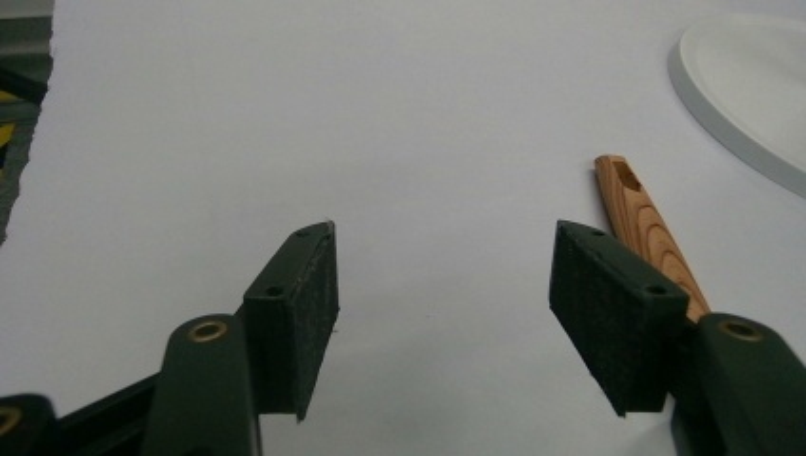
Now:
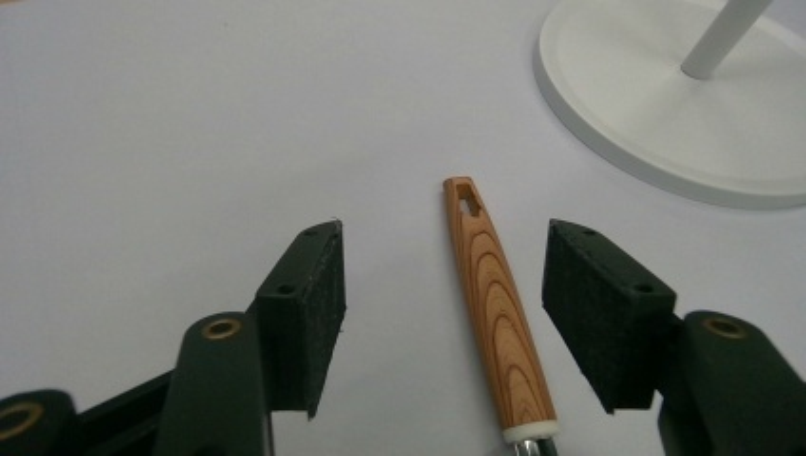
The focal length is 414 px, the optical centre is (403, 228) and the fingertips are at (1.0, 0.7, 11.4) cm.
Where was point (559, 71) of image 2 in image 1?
[700, 75]
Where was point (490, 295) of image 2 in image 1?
[665, 263]
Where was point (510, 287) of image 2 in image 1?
[682, 260]
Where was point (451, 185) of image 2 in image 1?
[606, 161]
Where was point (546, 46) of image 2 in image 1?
[686, 52]
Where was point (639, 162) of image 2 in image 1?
[791, 169]
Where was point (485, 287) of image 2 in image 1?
[659, 256]
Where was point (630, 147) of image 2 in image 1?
[776, 150]
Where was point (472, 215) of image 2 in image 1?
[633, 190]
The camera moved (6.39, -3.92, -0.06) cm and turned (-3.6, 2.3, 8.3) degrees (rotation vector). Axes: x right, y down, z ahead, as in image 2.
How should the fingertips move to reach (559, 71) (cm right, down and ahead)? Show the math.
Match in image 1: (700, 75)
Lens distortion: small
Without the rotation = (700, 75) rotated by (3.6, -2.3, -8.3) degrees = (657, 9)
Disparity in x = 657 - 559 = 98 px
Pixels from centre = 657 - 403 = 254 px
Depth = (focal length * move right - pixels from centre * move ahead) / disparity = (414 * 6.39 - 254 * (-0.06)) / 98 = (2645.46 - (-15.24)) / 98 = 2660.7 / 98 = 27.1 cm
Right of the camera: about 10.4 cm
Down from the camera: about -10.4 cm
Offset = (right, down, depth) - fingertips = (10.4, -10.4, 27.1) - (1.0, 0.7, 11.4) = (9.4, -11.1, 15.7) cm
Between the fingers? no
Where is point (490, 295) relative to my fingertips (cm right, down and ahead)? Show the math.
Match in image 1: (665, 263)
Lens distortion: small
Without the rotation = (665, 263) rotated by (3.6, -2.3, -8.3) degrees = (643, 200)
Disparity in x = 643 - 490 = 153 px
Pixels from centre = 643 - 403 = 240 px
Depth = (focal length * move right - pixels from centre * move ahead) / disparity = (414 * 6.39 - 240 * (-0.06)) / 153 = (2645.46 - (-14.4)) / 153 = 2659.86 / 153 = 17.4 cm
Right of the camera = (x - centre x) * depth / focal length = (490 - 403) * 17.4 / 414 = 3.7 cm
Down from the camera = (y - centre y) * depth / focal length = (295 - 228) * 17.4 / 414 = 2.8 cm
Offset = (right, down, depth) - fingertips = (3.7, 2.8, 17.4) - (1.0, 0.7, 11.4) = (2.7, 2.1, 6.0) cm
Between the fingers? no
